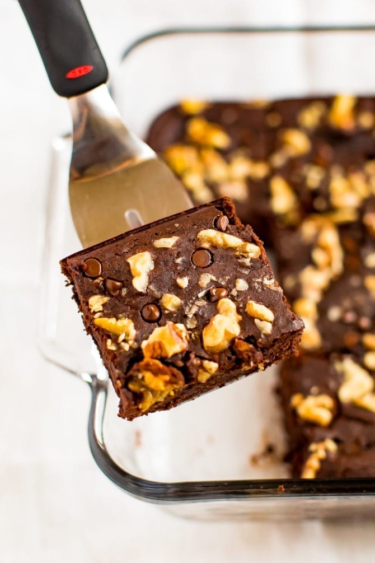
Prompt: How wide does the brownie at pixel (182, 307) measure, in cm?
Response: Looks like 5.4 centimetres.

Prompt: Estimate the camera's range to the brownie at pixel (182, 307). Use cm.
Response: Maybe 28.4 centimetres.

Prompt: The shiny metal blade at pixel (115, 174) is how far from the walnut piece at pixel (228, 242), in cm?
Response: Estimated: 5.4 centimetres.

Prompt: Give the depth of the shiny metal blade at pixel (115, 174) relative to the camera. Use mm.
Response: Close to 322 millimetres.

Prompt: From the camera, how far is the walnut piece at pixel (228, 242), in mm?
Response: Looks like 290 millimetres.

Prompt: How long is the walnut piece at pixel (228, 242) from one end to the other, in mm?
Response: About 19 millimetres.

